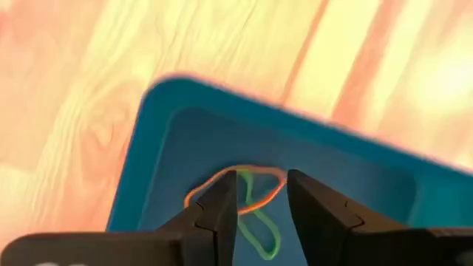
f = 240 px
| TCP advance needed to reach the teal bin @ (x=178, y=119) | 72 mm |
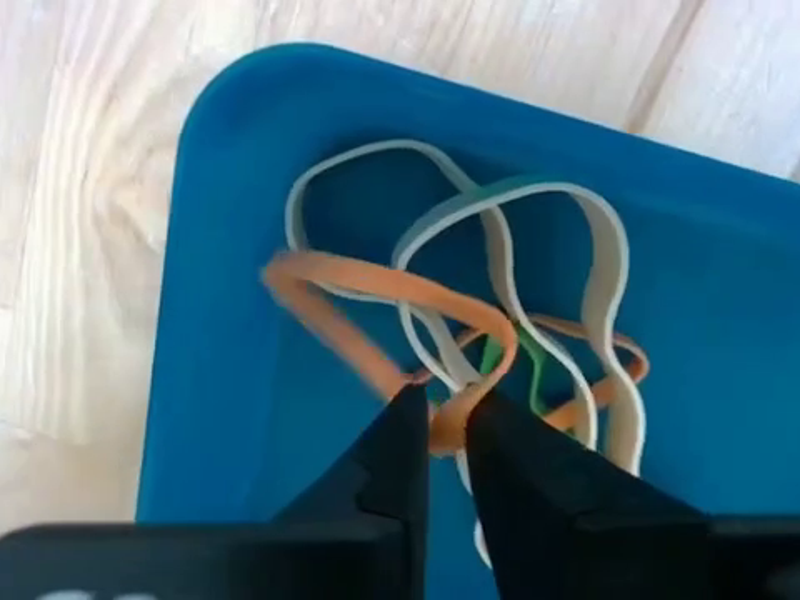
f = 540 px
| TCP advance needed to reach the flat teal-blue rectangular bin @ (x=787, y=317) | 45 mm |
